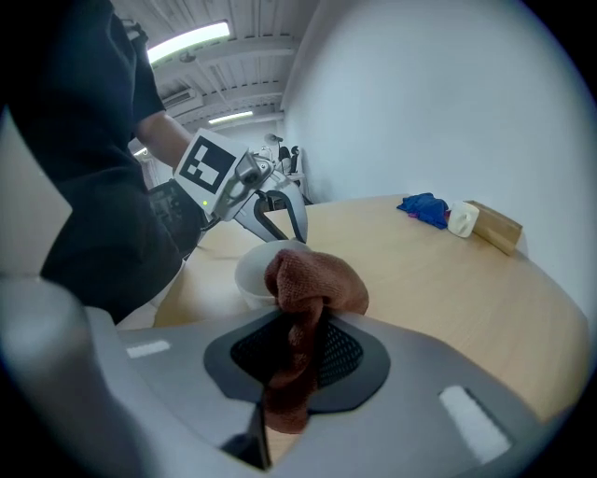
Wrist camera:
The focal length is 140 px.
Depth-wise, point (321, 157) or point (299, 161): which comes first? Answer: point (321, 157)
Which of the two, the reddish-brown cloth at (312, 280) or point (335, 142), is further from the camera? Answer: point (335, 142)
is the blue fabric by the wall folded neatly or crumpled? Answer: crumpled in a heap
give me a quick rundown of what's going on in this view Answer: A gripper in the foreground is holding a brown cloth against a white bowl on a light wood table. A person in dark clothes stands on the left, with a second gripper carrying a black-and-white marker reaching toward the bowl. Further back on the table, near the white wall, are some blue fabric, a white item and a brown cardboard-coloured box.
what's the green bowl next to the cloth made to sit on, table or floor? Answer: The bowl is white, not green, and it's on the table.
